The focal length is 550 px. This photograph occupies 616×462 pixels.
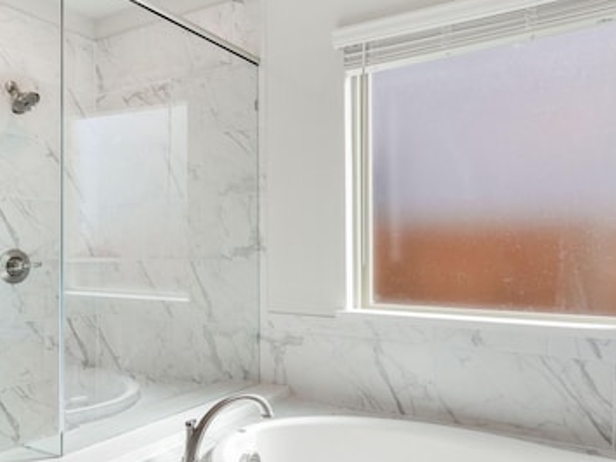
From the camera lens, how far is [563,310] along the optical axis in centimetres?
199

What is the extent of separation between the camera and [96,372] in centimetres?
194

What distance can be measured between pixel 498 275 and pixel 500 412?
0.51 m

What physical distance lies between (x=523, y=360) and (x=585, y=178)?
0.69 meters

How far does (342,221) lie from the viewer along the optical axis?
7.71 feet

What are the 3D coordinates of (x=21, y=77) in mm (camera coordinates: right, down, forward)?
(-1075, -573, 2072)

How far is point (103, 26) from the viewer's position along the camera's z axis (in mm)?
1974

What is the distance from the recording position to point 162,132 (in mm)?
2287

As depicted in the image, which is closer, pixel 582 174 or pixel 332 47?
pixel 582 174

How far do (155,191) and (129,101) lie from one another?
0.38m

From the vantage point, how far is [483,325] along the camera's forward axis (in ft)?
6.60

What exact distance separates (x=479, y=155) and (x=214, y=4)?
1.49 meters

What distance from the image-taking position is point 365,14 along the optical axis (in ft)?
7.66

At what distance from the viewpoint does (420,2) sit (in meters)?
2.22

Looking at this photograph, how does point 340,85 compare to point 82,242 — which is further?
point 340,85

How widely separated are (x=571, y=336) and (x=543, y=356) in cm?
13

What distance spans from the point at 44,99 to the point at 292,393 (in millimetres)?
1560

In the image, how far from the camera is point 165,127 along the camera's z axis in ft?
7.54

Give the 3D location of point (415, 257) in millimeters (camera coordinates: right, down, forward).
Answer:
(448, 115, 2288)

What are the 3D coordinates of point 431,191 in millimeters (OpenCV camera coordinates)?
(505, -157, 2267)

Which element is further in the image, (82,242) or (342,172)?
(342,172)
